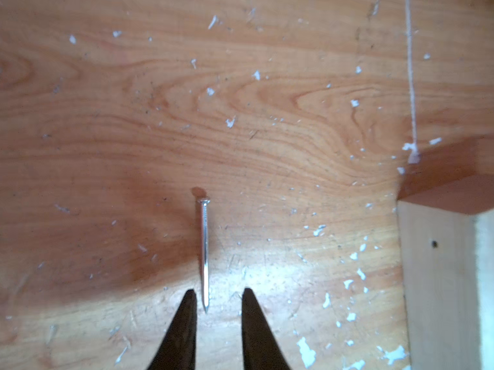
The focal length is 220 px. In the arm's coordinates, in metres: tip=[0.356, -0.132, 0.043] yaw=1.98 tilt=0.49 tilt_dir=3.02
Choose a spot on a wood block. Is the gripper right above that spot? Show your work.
Wood block: at (462, 221)
Going straight down, the gripper lands at: (208, 275)
Offset right in the picture ≈ 0.125 m
Offset up in the picture ≈ 0.027 m
Picture right, in the arm's axes = (cos(yaw), sin(yaw)) = (cos(1.98), sin(1.98)) = (-0.398, 0.917)
Picture up, in the arm's axes = (-sin(yaw), cos(yaw)) = (-0.917, -0.398)
Move = offset right × picture right + offset up × picture up = 0.125 × (-0.398, 0.917) + 0.027 × (-0.917, -0.398) = (-0.075, 0.104) m
New position = tip + move = (0.356, -0.132) + (-0.075, 0.104) = (0.281, -0.028) m
Distance to move = √((-0.075)² + 0.104²) = 0.128 m
Lined up (within 0.02 m)? 0.128 ≥ 0.02, so no
